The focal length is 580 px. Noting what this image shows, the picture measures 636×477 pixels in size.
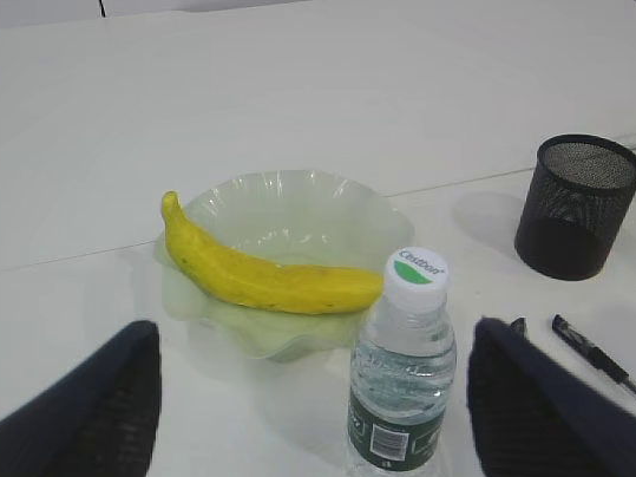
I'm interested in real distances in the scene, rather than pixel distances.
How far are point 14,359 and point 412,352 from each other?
1.073ft

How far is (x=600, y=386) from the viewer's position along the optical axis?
449mm

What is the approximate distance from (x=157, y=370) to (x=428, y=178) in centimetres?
55.1

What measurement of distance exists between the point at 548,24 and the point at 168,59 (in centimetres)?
61.3

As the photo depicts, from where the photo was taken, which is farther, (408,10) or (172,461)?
(408,10)

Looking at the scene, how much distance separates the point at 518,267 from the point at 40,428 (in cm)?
51.1

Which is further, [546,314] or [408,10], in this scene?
[408,10]

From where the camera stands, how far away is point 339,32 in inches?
36.55

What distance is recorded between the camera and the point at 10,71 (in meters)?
0.82

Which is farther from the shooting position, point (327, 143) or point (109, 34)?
point (109, 34)

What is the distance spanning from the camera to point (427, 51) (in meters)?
0.88

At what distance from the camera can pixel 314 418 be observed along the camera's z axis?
1.398ft

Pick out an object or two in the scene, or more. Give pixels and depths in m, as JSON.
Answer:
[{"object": "banana", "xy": [261, 279], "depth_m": 0.481}, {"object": "plate", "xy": [281, 203], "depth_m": 0.557}, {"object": "bottle", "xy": [400, 381], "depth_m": 0.318}]

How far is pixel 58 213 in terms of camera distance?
59.3cm

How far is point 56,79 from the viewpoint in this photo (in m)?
0.81

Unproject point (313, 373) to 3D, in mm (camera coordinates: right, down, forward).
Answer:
(-4, 104, 453)

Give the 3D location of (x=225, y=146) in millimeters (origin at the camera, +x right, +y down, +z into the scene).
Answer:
(-110, -109, 686)

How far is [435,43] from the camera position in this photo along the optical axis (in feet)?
2.94
